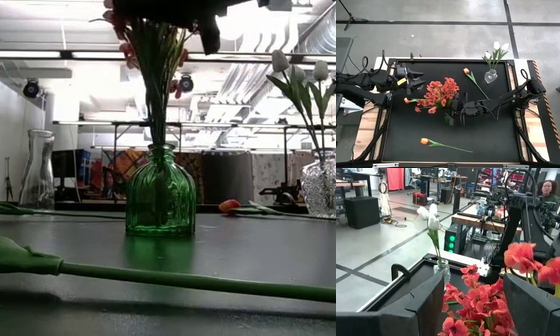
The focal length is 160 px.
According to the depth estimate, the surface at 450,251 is 2.35 meters from the camera.
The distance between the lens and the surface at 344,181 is 3.15 meters.
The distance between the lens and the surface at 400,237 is 3.17 meters.
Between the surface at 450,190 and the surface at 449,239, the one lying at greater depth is the surface at 450,190.
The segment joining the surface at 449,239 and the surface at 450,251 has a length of 0.18 meters.
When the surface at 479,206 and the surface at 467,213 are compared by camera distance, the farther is the surface at 479,206.
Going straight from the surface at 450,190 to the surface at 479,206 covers 3.97 meters.
